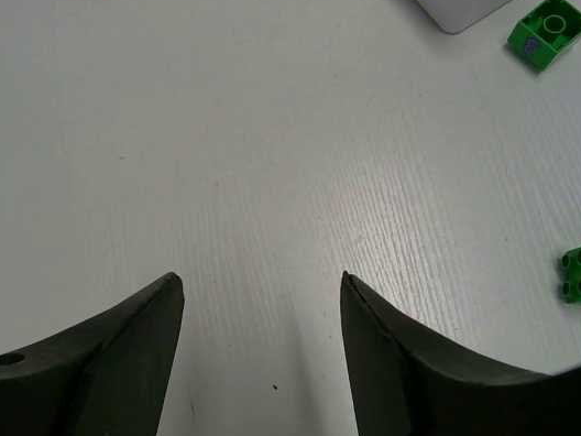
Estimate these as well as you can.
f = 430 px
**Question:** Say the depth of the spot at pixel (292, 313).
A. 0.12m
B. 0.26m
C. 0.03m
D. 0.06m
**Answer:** B

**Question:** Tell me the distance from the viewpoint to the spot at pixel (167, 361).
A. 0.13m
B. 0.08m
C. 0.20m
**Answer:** A

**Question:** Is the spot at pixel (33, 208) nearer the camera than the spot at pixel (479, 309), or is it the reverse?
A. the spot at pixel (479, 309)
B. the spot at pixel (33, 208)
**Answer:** A

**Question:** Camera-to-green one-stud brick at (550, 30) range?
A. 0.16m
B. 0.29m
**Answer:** B

